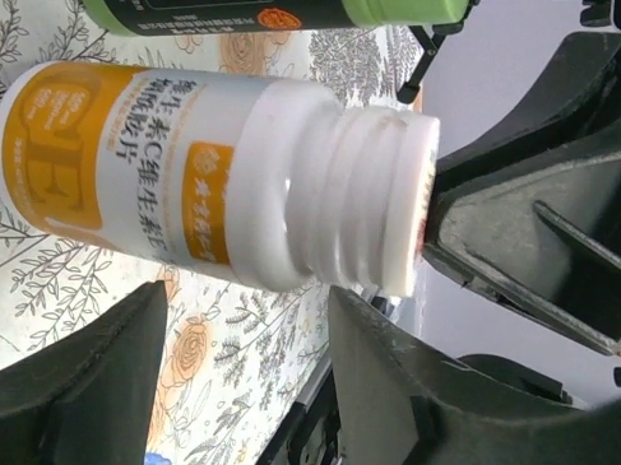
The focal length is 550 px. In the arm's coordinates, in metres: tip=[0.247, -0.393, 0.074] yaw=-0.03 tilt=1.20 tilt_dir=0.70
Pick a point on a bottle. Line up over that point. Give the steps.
Bottle: at (214, 173)
Spot straight below the gripper: (74, 266)
Gap right in the image ≈ -0.031 m (measured in the arm's xy plane; from this camera angle, the point appears right of the landing spot)
Gap up in the image ≈ 0.036 m
Image right, in the arm's axes = (cos(yaw), sin(yaw)) = (cos(-0.03), sin(-0.03)) = (1.000, -0.030)
Image up, in the arm's axes = (-sin(yaw), cos(yaw)) = (0.030, 1.000)
Move = gap right * image right + gap up * image up = -0.031 * (1.000, -0.030) + 0.036 * (0.030, 1.000) = (-0.030, 0.037) m
Goal = tip + move = (0.247, -0.393) + (-0.030, 0.037) = (0.217, -0.356) m
Distance to move = sqrt((-0.030)^2 + 0.037^2) = 0.048 m
Already lined up (within 0.02 m)? 0.048 >= 0.02, so no
